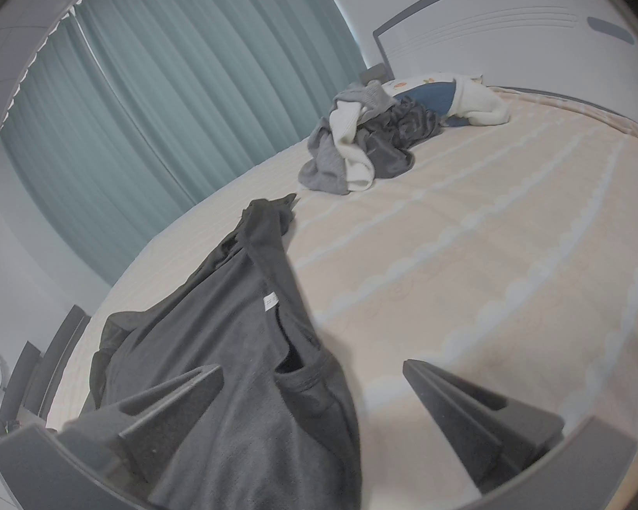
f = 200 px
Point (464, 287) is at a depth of 0.127 meters.
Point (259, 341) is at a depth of 0.163 meters.
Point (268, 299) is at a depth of 0.198 meters.
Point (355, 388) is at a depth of 0.108 meters.
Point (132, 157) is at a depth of 1.134 meters.
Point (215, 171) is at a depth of 1.402 meters.
